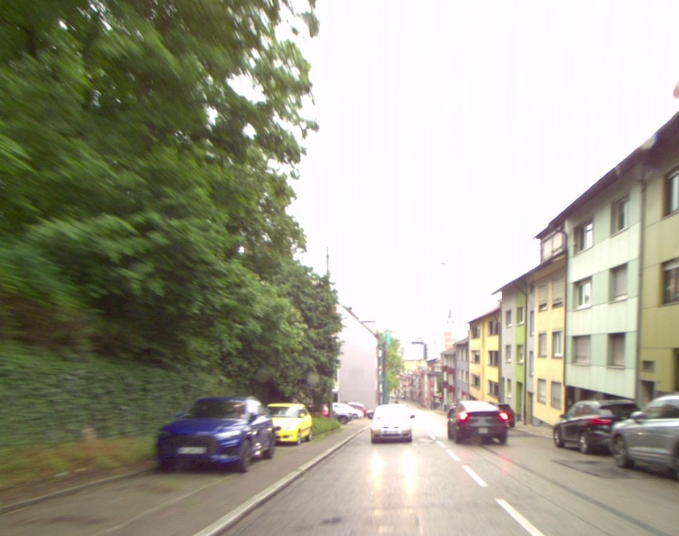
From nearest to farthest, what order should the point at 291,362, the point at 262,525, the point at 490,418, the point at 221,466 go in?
the point at 262,525 → the point at 221,466 → the point at 490,418 → the point at 291,362

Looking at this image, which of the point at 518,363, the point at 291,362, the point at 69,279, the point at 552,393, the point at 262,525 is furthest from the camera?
the point at 518,363

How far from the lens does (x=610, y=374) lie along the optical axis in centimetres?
2082

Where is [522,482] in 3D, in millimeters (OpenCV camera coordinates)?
(3712, 4240, 10009)

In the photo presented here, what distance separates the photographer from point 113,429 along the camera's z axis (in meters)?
12.8

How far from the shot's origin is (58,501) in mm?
8111

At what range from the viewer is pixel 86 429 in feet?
38.6

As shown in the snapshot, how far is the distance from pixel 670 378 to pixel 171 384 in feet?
50.6

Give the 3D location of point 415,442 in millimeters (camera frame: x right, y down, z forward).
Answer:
(3072, 6958, 20840)

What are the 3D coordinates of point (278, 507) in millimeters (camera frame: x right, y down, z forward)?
(-1048, 3998, 8610)

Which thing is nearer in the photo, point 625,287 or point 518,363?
point 625,287

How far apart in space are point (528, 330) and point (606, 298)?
13.9 m

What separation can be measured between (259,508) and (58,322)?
5412 millimetres

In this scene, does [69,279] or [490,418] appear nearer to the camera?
[69,279]

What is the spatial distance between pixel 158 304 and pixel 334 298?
15668 mm

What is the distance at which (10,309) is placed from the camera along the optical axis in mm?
9727

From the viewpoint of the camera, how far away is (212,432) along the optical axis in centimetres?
1096

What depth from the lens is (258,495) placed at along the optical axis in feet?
29.9

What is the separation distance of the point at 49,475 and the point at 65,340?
9.68 feet

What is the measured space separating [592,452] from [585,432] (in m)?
0.70

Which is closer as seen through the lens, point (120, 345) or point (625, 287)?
point (120, 345)

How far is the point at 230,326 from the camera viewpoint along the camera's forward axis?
19.6 meters

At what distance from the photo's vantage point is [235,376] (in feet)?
69.7
